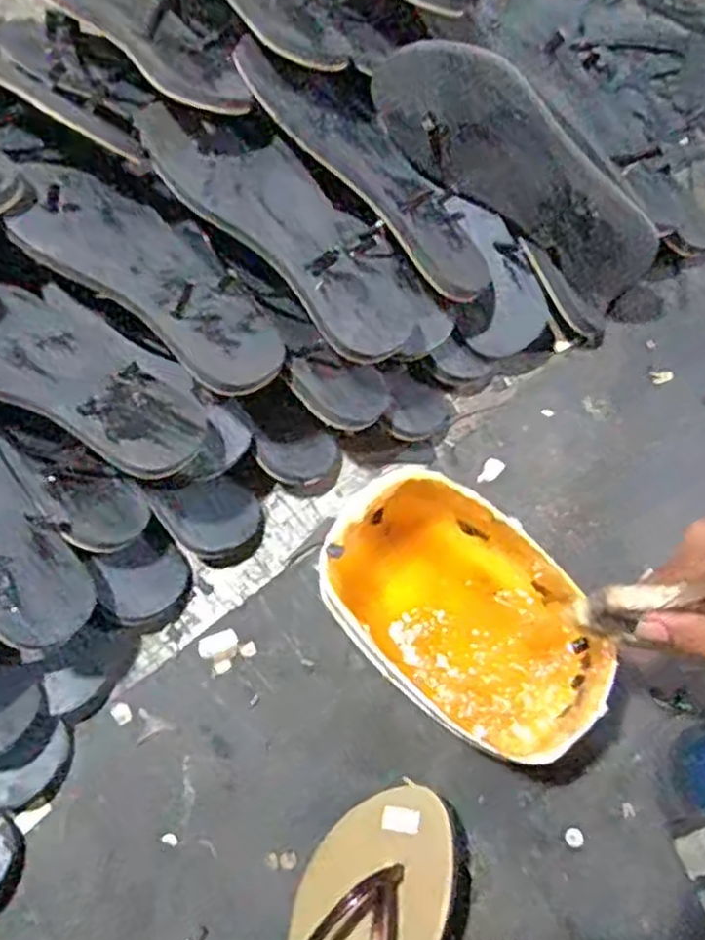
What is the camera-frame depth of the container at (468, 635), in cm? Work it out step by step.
Edges: (352, 500), (586, 734)
True span across the view ≈ 23.1 cm
Apparent span = √((586 - 352)² + (734 - 500)²) = 331 px
Focal length ≈ 750 px
Distance from the camera = focal length × true span / apparent span = 750 × 23.1 / 331 = 52.3 cm
